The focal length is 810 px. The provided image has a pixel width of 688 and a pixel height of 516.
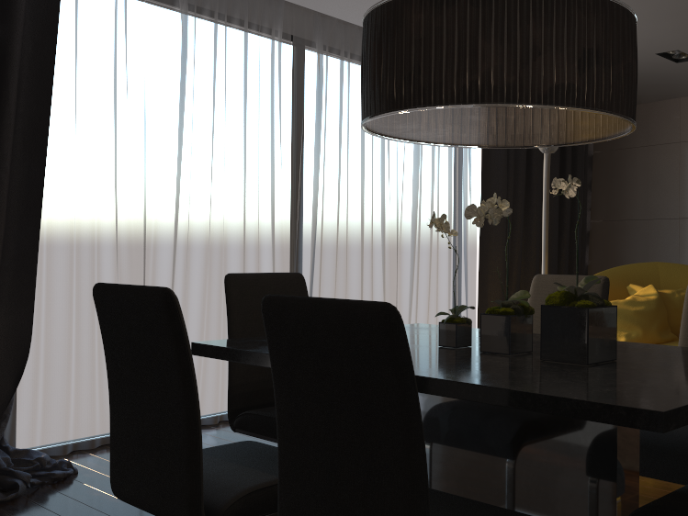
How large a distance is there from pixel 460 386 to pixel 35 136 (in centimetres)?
295

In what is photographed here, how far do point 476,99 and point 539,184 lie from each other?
528 centimetres

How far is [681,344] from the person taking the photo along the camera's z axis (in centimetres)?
281

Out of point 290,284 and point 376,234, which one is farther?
point 376,234

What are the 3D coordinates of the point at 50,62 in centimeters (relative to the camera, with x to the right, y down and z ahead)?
(-137, -93, 404)

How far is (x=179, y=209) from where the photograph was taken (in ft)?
15.9

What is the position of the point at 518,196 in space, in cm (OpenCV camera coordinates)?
(151, -53, 689)

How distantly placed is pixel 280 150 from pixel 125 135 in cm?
110

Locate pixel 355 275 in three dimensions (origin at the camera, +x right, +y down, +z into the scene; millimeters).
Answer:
(85, 129, 5896)

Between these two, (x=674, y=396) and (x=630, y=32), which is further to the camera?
(x=630, y=32)

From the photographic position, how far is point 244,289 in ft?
10.2

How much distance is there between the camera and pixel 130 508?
11.3ft

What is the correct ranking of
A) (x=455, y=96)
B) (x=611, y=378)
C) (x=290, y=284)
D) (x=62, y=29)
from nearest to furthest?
(x=611, y=378) → (x=455, y=96) → (x=290, y=284) → (x=62, y=29)

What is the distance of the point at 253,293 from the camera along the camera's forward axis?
123 inches

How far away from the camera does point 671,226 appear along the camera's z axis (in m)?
7.09

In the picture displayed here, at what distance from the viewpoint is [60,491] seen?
370 cm

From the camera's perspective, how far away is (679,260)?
23.0ft

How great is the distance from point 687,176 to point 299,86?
3708mm

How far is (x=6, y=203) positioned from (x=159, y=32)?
133 cm

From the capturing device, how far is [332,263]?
18.7 feet

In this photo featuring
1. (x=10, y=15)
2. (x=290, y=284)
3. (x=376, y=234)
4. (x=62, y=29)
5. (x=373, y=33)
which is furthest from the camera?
(x=376, y=234)

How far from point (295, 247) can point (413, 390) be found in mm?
4153

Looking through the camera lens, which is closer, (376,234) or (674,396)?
(674,396)
